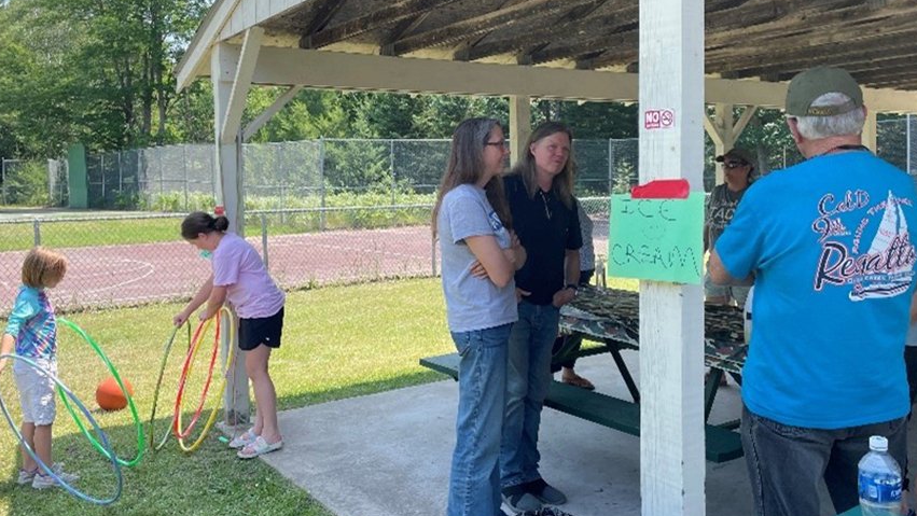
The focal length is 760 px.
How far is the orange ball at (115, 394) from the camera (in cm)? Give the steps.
Endpoints: (95, 393), (132, 393)
True size ≈ 24.2 cm
Size in pixels = 132 − 95 = 37 px
Distance = focal length × true size ÷ size in pixels = 760 × 24.2 ÷ 37 = 497.1 cm
